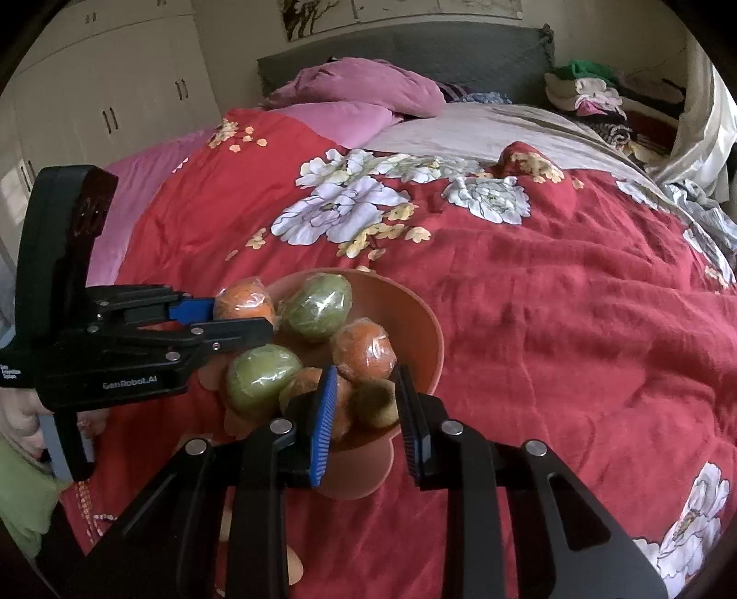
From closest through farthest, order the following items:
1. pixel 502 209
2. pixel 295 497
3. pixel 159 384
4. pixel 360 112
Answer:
pixel 159 384, pixel 295 497, pixel 502 209, pixel 360 112

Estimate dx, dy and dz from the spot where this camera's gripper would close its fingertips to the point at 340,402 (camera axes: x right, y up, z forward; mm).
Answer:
(-13, -11, 1)

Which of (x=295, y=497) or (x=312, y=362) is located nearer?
(x=295, y=497)

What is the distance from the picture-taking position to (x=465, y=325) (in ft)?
0.566

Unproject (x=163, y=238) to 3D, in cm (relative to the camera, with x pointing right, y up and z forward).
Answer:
(-28.0, 9.0, 31.3)

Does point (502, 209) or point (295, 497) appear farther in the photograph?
point (502, 209)

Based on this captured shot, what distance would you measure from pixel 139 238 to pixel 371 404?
387 mm

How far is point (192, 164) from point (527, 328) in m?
0.465

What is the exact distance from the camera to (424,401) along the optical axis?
9.3cm

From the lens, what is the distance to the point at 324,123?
0.492 metres

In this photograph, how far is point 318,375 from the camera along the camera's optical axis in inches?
5.50

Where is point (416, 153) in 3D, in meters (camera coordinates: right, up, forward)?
(0.101, 0.295, 0.493)

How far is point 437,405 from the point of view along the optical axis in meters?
0.091

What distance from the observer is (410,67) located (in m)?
1.333

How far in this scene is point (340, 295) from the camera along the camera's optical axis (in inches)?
7.38

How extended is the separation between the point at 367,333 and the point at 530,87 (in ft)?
6.484

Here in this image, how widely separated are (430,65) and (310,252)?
6.042 ft

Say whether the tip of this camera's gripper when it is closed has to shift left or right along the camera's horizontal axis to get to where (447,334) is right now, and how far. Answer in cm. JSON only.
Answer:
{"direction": "right", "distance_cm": 5.1}

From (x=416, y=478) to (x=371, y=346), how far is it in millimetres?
83

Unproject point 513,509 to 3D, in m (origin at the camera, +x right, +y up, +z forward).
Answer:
(0.041, -0.056, 0.054)

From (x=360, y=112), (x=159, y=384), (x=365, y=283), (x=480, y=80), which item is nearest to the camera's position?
(x=159, y=384)

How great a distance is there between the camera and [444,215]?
0.250m

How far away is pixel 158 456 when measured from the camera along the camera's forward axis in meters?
0.137

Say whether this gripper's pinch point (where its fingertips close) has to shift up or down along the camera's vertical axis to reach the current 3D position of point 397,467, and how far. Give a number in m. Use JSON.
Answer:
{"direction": "down", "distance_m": 0.040}

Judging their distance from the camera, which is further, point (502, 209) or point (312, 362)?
point (502, 209)

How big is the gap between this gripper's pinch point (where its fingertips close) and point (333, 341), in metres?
0.034

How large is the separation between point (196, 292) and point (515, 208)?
0.344 metres
